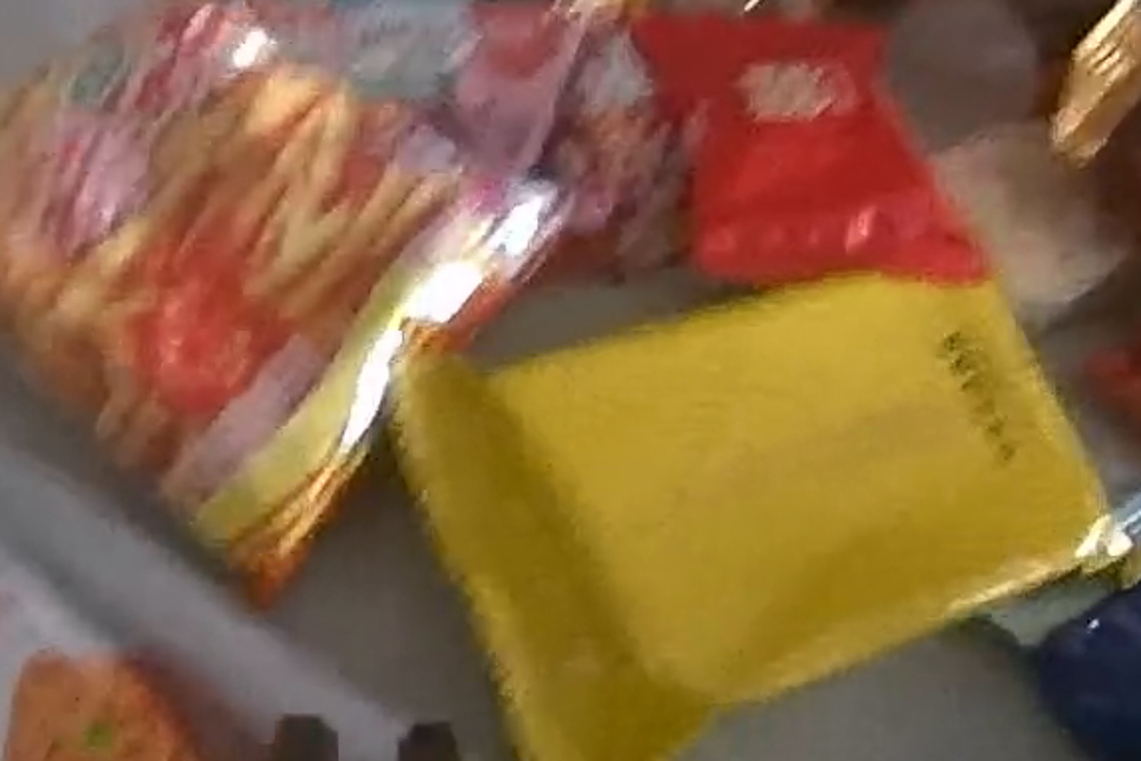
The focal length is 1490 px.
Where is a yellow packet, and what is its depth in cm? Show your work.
Pixel: (687, 516)
Endpoints: (662, 322), (835, 670)
Size in pixels = √((835 − 662)² + (670 − 322)²) = 389 px
Actual size ≈ 5.8 cm
Depth = focal length × actual size / size in pixels = 1490 × 5.8 / 389 = 22.2 cm
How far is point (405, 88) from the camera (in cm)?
26.4
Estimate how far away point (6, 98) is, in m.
0.243
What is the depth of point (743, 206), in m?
0.242
